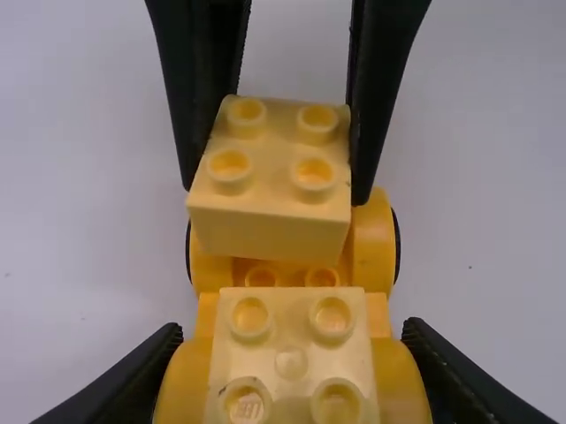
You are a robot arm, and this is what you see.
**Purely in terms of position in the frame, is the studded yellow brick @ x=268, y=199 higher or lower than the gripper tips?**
In the frame, the studded yellow brick @ x=268, y=199 appears higher than the gripper tips.

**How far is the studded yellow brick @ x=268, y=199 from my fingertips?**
Estimated at 44 millimeters.

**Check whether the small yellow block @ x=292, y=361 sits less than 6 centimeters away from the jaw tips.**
Yes

